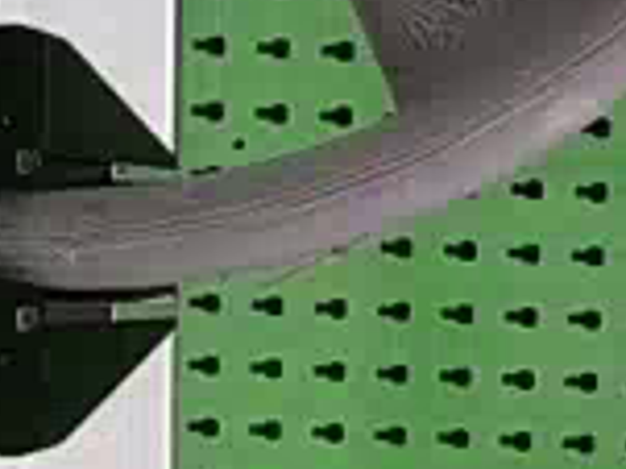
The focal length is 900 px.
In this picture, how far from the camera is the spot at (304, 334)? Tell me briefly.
The camera is 709 millimeters from the spot at (304, 334).

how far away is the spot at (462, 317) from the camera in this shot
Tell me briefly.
681 millimeters.

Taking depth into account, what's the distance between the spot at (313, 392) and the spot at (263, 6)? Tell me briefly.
Looks like 290 millimeters.

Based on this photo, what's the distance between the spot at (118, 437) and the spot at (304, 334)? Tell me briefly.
~147 millimeters

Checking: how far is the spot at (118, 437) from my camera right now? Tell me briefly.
Looks like 668 millimeters.

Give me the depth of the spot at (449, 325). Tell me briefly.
I'd estimate 677 millimeters.

